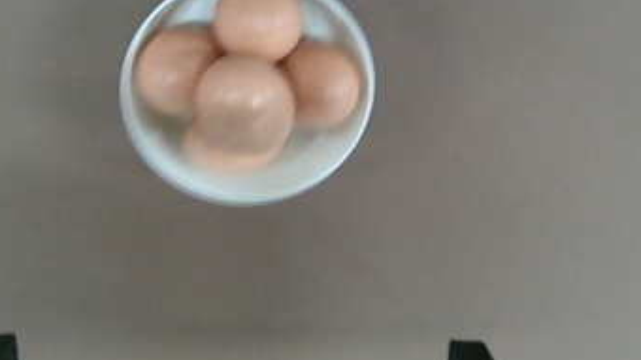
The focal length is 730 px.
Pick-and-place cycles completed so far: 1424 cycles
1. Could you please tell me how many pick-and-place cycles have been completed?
So far, 1424 cycles have been completed.
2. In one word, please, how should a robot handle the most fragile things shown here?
Gently
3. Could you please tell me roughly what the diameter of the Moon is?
About 3,474 kilometres.
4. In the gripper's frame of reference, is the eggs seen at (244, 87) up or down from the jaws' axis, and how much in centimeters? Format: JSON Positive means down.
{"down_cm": -4.1}
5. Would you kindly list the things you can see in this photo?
There is a white bowl of brown eggs on a grey-brown surface, with dark gripper tips at the bottom edge.
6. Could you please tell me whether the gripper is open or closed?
It is open.
